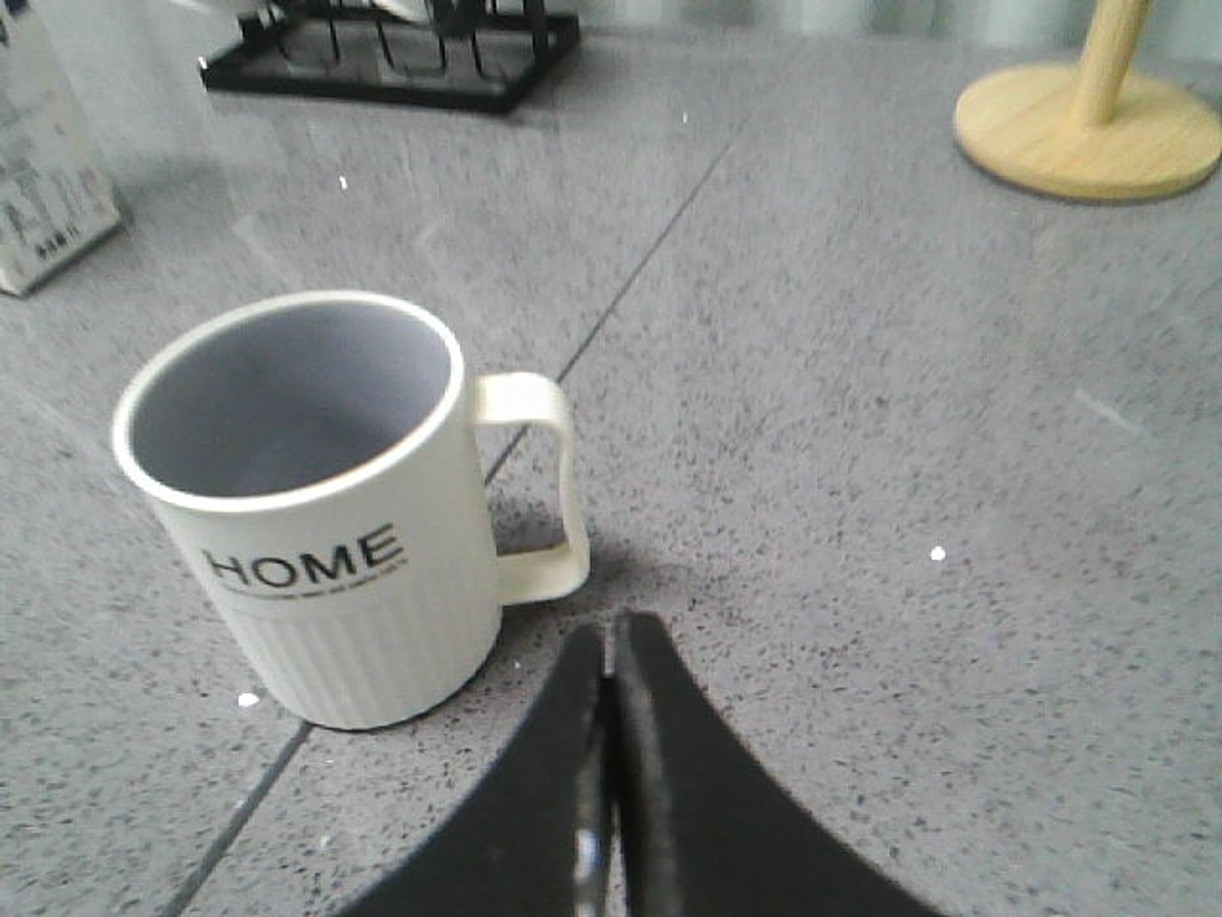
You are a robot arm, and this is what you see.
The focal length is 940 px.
the cup seen at <294, 438> est. width:
0.096 m
the cup seen at <294, 438> depth estimate:
0.266 m
